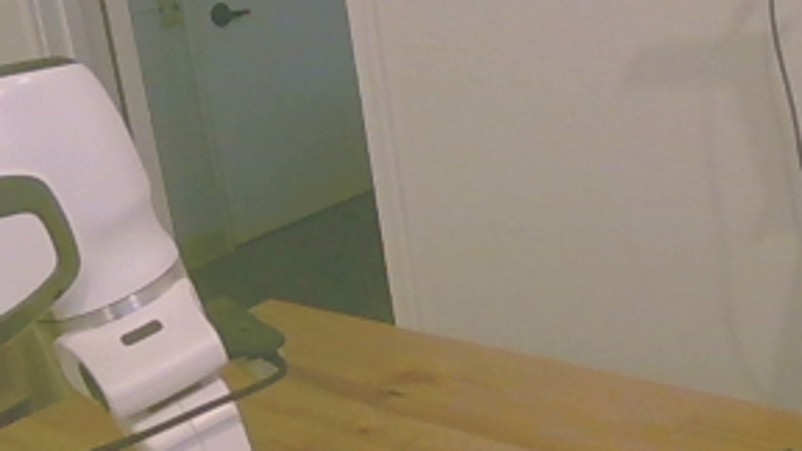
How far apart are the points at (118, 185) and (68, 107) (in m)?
0.047
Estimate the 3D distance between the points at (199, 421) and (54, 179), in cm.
14.1
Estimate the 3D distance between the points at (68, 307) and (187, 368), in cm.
7.5
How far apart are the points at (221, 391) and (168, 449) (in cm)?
3.8
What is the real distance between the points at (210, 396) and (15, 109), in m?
0.172
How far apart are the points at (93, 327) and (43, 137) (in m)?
0.103
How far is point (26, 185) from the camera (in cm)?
52.3
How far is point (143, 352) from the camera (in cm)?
55.4
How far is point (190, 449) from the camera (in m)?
0.544
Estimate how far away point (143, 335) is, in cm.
56.3
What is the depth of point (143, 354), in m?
0.552
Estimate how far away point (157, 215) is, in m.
0.596
